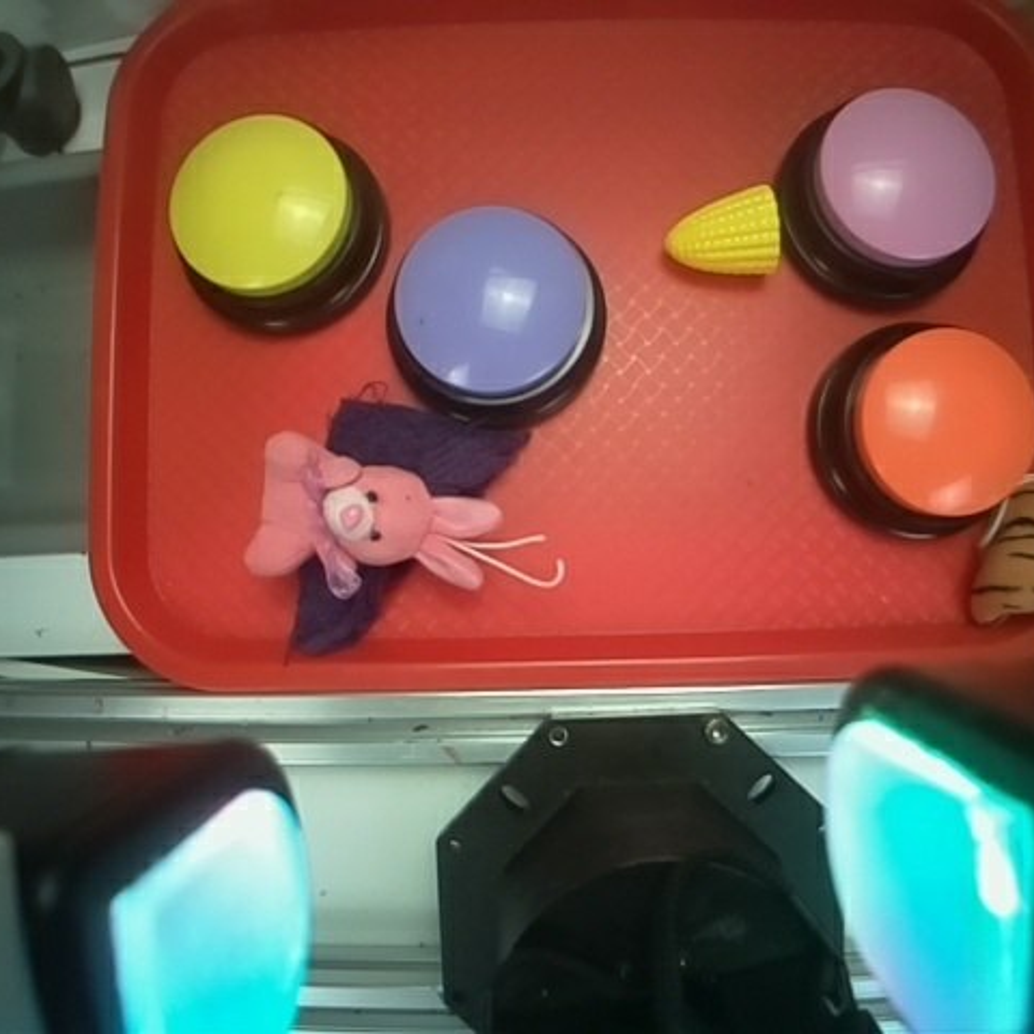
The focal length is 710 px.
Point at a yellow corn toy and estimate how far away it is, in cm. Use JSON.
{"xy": [727, 231], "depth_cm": 27.5}
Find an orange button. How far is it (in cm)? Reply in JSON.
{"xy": [946, 421], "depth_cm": 25.9}
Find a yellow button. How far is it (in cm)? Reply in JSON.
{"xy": [259, 205], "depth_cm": 25.9}
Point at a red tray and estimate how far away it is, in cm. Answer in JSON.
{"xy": [610, 625], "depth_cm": 28.8}
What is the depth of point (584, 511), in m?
0.289
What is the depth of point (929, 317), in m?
0.295
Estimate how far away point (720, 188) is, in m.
0.297
